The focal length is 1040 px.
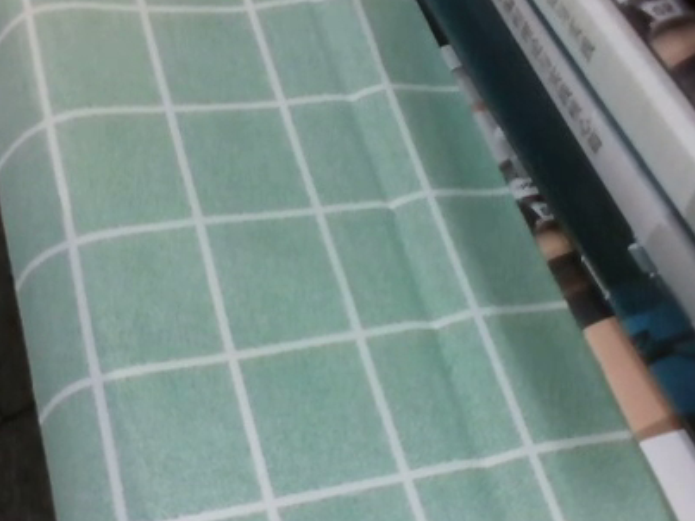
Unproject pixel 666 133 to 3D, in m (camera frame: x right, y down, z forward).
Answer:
(0.067, -0.027, 0.227)

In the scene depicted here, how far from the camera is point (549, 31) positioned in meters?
0.27

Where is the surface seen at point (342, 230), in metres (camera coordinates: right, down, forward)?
(-0.002, -0.009, 0.311)

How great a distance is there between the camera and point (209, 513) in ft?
0.84

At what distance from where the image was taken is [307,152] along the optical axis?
1.070ft

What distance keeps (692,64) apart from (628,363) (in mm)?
69

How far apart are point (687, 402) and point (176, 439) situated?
0.12m

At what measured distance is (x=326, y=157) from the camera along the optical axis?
325 millimetres

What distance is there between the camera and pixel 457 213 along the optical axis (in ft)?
1.03

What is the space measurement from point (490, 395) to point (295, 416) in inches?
2.14

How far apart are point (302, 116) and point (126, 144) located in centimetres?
5.6

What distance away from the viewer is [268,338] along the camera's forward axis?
0.940 feet

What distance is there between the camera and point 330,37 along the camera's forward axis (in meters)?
0.35

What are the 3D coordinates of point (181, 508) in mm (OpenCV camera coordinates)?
(-41, 62, 256)

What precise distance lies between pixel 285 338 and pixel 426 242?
0.05m

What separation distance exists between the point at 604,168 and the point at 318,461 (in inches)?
4.05

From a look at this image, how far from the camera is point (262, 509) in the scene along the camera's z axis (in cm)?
25.9

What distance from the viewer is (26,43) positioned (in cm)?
33.5
